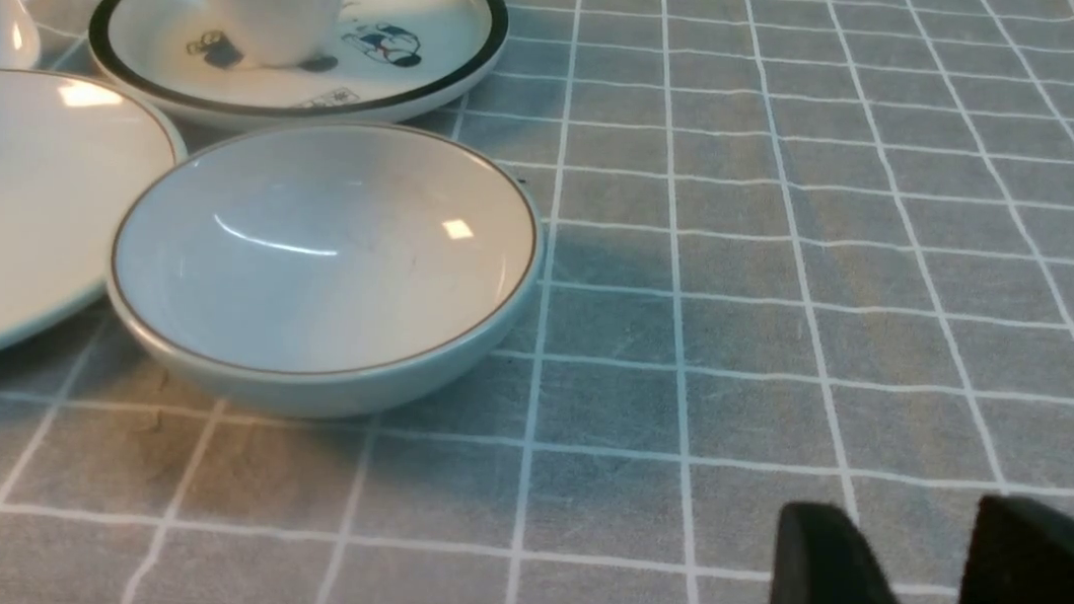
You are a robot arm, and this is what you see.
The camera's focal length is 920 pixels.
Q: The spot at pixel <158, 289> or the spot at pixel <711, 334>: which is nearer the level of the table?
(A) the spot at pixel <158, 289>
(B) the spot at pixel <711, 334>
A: (B) the spot at pixel <711, 334>
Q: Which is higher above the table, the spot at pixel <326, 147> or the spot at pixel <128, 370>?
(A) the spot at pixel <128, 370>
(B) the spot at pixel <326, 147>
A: (B) the spot at pixel <326, 147>
